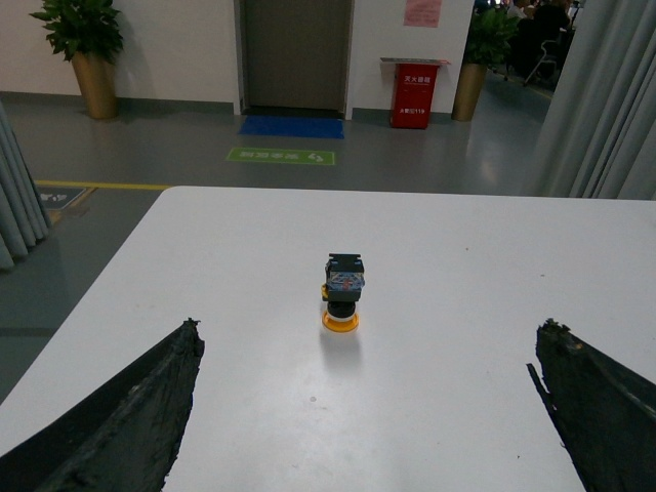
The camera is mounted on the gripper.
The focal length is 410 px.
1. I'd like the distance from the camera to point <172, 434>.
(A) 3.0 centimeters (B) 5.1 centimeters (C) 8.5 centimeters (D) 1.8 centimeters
C
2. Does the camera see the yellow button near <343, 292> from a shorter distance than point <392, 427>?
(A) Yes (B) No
B
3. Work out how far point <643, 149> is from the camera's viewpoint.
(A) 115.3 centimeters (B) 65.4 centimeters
A
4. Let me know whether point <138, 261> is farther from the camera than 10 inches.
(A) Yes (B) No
A
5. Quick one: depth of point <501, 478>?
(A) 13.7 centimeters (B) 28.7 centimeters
B
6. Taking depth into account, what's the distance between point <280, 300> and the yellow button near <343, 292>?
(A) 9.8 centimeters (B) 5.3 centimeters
A
